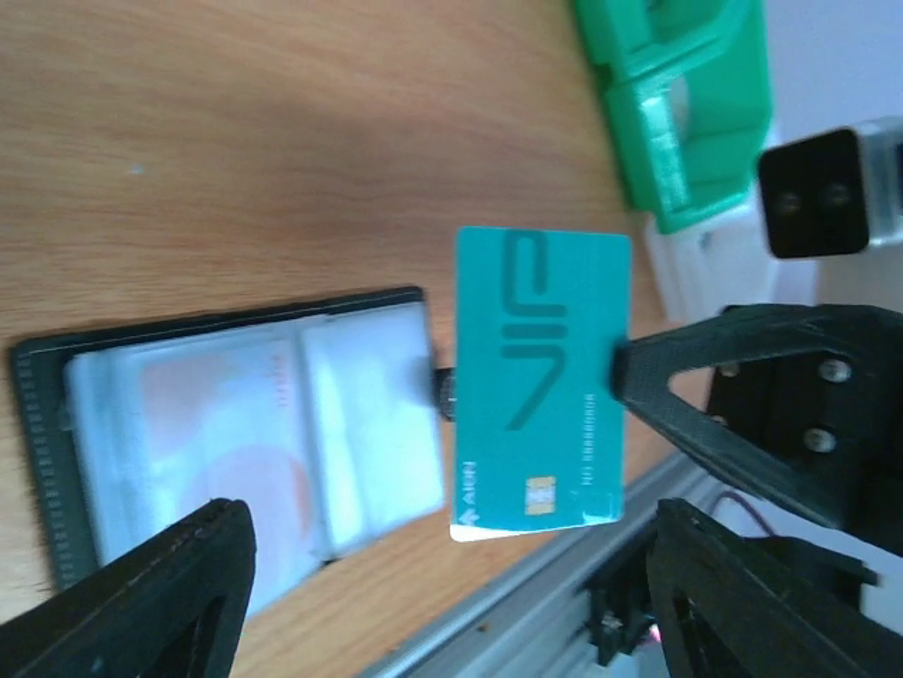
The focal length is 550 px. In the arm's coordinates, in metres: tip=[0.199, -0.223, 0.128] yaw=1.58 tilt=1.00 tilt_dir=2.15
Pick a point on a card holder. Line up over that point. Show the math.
Card holder: at (92, 389)
Spot straight below the gripper: (167, 452)
Gap right in the image ≈ -0.019 m
Gap up in the image ≈ 0.019 m
Image right, in the arm's axes = (cos(yaw), sin(yaw)) = (cos(1.58), sin(1.58)) = (-0.009, 1.000)
Image up, in the arm's axes = (-sin(yaw), cos(yaw)) = (-1.000, -0.009)
Move = gap right × image right + gap up × image up = -0.019 × (-0.009, 1.000) + 0.019 × (-1.000, -0.009) = (-0.019, -0.019) m
Goal = tip + move = (0.199, -0.223) + (-0.019, -0.019) = (0.180, -0.242) m
Length of the move = √((-0.019)² + (-0.019)²) = 0.027 m
Lined up before the move (within 0.02 m)? 0.027 ≥ 0.02, so no
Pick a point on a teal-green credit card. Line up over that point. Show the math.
Teal-green credit card: at (543, 295)
Spot straight below the gripper: (167, 452)
Gap right in the image ≈ 0.061 m
Gap up in the image ≈ 0.045 m
Image right, in the arm's axes = (cos(yaw), sin(yaw)) = (cos(1.58), sin(1.58)) = (-0.009, 1.000)
Image up, in the arm's axes = (-sin(yaw), cos(yaw)) = (-1.000, -0.009)
Move = gap right × image right + gap up × image up = 0.061 × (-0.009, 1.000) + 0.045 × (-1.000, -0.009) = (-0.046, 0.061) m
Goal = tip + move = (0.199, -0.223) + (-0.046, 0.061) = (0.153, -0.162) m
Length of the move = √((-0.046)² + 0.061²) = 0.076 m
Lined up before the move (within 0.02 m)? 0.076 ≥ 0.02, so no
